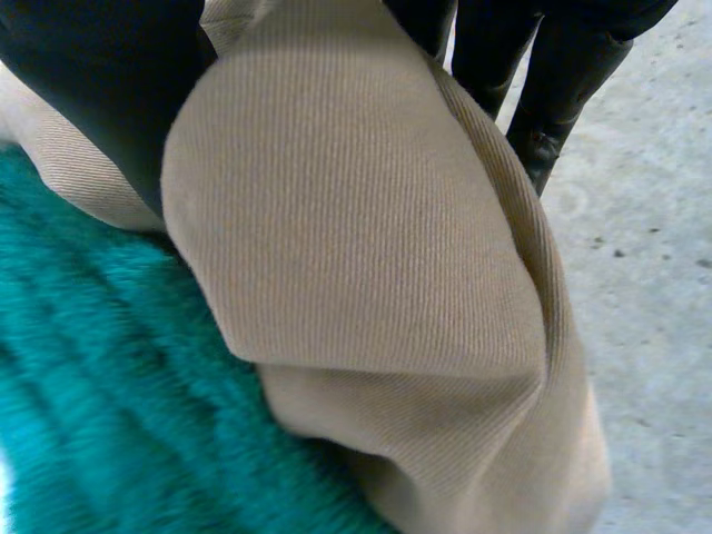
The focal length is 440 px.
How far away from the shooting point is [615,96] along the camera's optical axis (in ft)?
1.53

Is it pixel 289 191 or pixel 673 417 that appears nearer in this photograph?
pixel 289 191

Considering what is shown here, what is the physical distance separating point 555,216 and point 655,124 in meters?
0.13

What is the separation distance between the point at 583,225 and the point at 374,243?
1.558 feet

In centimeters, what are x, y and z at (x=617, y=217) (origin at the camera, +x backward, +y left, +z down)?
(-45.4, -27.8, -4.8)

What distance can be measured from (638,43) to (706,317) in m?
0.29

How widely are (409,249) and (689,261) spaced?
0.49 metres

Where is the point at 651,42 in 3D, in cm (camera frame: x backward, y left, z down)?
(-45.7, -31.5, -23.3)

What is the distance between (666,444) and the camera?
1.376 ft

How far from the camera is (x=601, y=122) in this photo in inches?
18.48

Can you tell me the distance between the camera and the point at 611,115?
0.47 metres

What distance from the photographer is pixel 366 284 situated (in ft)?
0.20

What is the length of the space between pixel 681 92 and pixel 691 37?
5.8 centimetres

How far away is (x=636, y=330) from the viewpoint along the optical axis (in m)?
0.44

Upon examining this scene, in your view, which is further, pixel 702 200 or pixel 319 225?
pixel 702 200

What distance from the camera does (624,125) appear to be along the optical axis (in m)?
0.46

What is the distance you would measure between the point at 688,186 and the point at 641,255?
0.264ft

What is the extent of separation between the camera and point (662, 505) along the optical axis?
0.42 m

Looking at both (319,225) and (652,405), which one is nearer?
(319,225)

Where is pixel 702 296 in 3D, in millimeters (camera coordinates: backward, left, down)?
(-420, -339, 32)

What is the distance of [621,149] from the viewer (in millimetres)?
459
